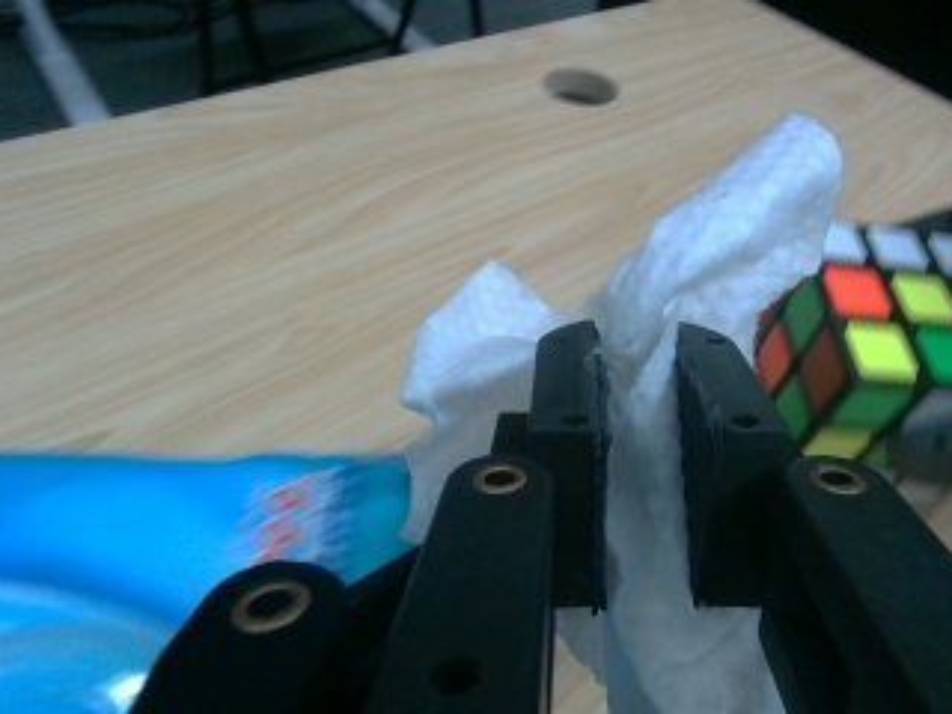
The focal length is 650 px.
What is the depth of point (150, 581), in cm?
12.8
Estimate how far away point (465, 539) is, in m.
0.06
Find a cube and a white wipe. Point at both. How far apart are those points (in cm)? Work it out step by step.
Cube: pixel (893, 346), depth: about 15.0 cm
White wipe: pixel (673, 655), depth: about 8.8 cm
Difference in the image plane: about 7.5 cm
Depth difference = 15.0 - 8.8 = 6.2 cm
Distance = sqrt(difference in the image plane^2 + depth difference^2) = sqrt(7.5^2 + 6.2^2) = 9.7 cm
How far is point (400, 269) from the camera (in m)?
0.29
